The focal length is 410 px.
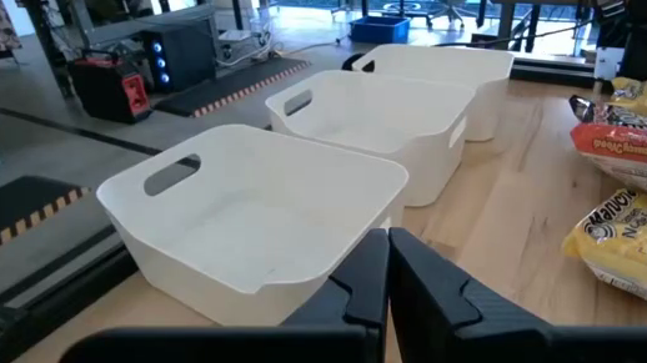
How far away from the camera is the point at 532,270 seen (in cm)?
29.7

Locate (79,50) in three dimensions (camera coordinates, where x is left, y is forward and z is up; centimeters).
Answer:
(172.7, 294.3, 93.1)

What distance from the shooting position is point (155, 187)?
0.35 metres

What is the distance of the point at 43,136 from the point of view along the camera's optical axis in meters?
2.71

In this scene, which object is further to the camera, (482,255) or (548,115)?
(548,115)

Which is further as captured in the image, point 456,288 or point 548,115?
point 548,115

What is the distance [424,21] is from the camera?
4.18m

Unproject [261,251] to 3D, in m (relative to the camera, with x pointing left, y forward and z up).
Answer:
(0.050, 0.338, -0.057)

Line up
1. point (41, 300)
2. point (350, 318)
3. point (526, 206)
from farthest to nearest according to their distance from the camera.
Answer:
point (526, 206)
point (41, 300)
point (350, 318)

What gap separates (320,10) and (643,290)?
511.4 cm

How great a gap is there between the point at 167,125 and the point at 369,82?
250.6cm

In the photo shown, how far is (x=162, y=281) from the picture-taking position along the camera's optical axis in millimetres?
298

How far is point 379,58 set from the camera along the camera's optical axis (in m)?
0.63

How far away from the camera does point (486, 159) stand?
0.45m

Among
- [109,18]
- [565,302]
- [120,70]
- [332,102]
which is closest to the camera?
[565,302]

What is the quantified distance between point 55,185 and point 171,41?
1.39 m

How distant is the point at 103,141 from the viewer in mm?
2590

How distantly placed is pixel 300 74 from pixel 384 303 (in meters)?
3.39

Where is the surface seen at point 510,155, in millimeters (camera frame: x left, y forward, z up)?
(-212, 446, 30)

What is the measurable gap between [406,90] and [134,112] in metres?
2.70

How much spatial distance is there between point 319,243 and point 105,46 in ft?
10.63

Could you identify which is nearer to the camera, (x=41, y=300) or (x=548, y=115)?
(x=41, y=300)

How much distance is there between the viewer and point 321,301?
0.07 meters
